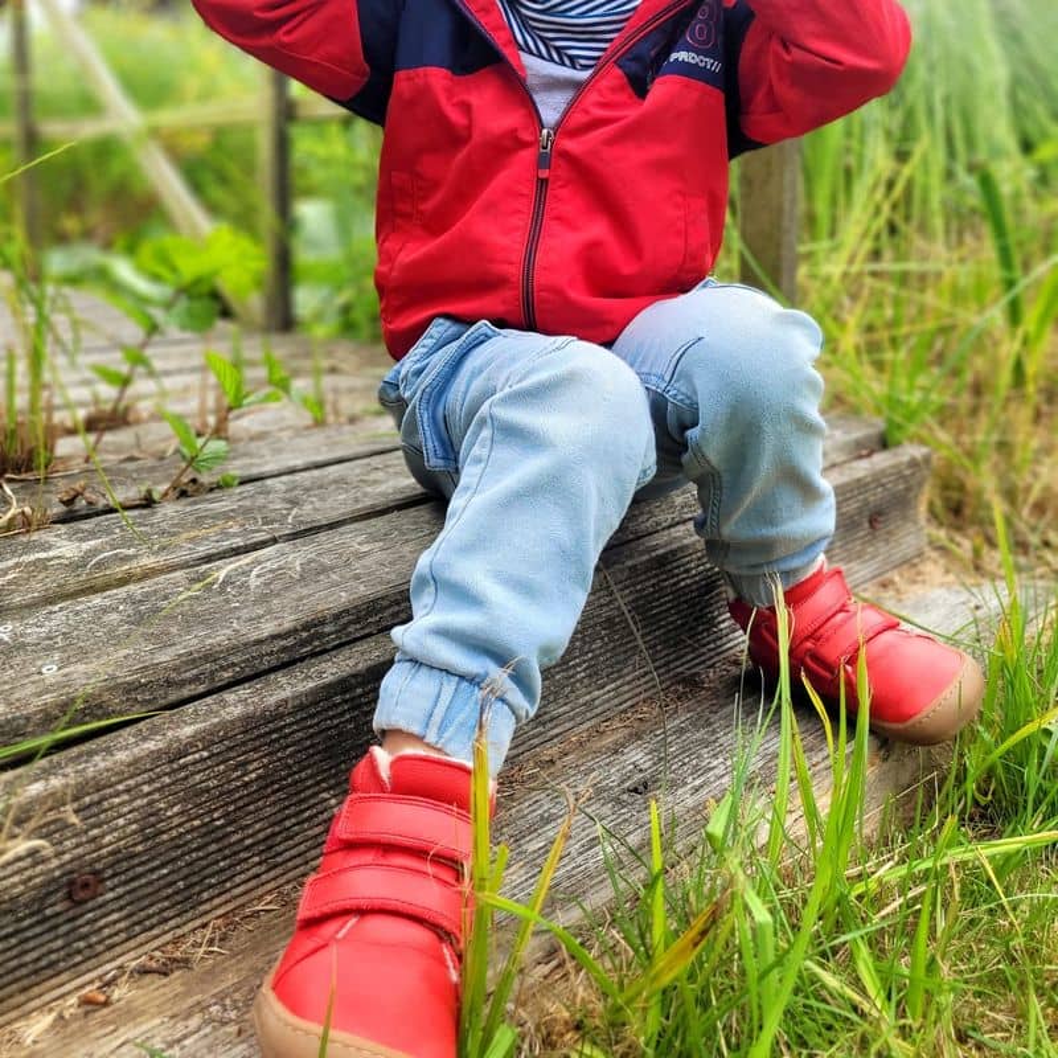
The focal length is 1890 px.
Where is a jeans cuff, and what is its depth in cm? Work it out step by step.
Location: (442, 710)
Opposite edges: (381, 685), (511, 738)
Size in pixels = √((511 − 381)² + (738 − 685)²) = 140 px
True size ≈ 7.5 cm
Distance from the camera = focal length × true size ÷ size in pixels = 1890 × 7.5 ÷ 140 = 101.2 cm
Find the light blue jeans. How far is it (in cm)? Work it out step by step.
Location: (581, 479)
Opposite edges: (374, 717), (811, 320)
Size in pixels = √((811 − 374)² + (717 − 320)²) = 590 px
True size ≈ 34.2 cm
Distance from the camera = focal length × true size ÷ size in pixels = 1890 × 34.2 ÷ 590 = 109.6 cm
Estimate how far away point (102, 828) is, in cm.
99.5
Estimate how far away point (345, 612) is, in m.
1.130
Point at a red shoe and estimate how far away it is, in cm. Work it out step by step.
Location: (893, 660)
Opposite edges: (737, 599), (975, 716)
Size in pixels = √((975 − 737)² + (716 − 599)²) = 265 px
True size ≈ 16.5 cm
Distance from the camera = focal length × true size ÷ size in pixels = 1890 × 16.5 ÷ 265 = 117.7 cm
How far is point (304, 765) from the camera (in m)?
1.075
